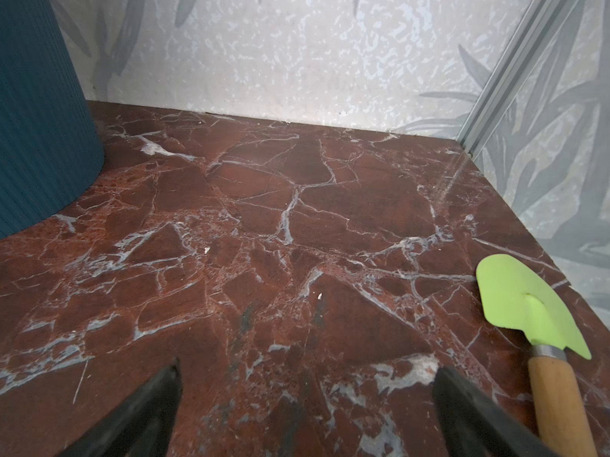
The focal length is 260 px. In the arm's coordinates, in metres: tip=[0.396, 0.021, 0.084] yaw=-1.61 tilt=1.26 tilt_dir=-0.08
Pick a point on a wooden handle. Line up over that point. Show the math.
Wooden handle: at (559, 400)
Going straight down, the gripper lands at: (286, 425)
Gap right in the image ≈ 0.163 m
Gap up in the image ≈ 0.009 m
Image right, in the arm's axes = (cos(yaw), sin(yaw)) = (cos(-1.61), sin(-1.61)) = (-0.039, -0.999)
Image up, in the arm's axes = (-sin(yaw), cos(yaw)) = (0.999, -0.039)
Move = gap right * image right + gap up * image up = 0.163 * (-0.039, -0.999) + 0.009 * (0.999, -0.039) = (0.003, -0.163) m
Target = tip + move = (0.396, 0.021) + (0.003, -0.163) = (0.399, -0.142) m
Distance to move = sqrt(0.003^2 + (-0.163)^2) = 0.163 m
Lined up to begin with (within 0.02 m)? 0.163 >= 0.02, so no
